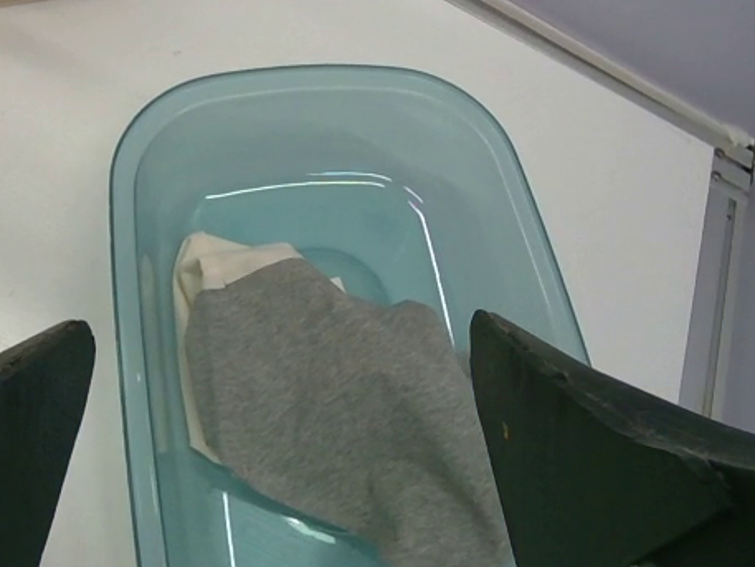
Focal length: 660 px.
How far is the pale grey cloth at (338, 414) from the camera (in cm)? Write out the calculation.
Physical size: about 15.8 cm
Endpoints: (301, 260), (369, 540)
Apparent size = sqrt((369 - 301)^2 + (540 - 260)^2) = 288 px
Distance = focal length * physical size / apparent size = 660 * 15.8 / 288 = 36.2 cm
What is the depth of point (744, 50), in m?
0.562
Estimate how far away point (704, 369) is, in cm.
51.1
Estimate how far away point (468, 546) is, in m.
0.324
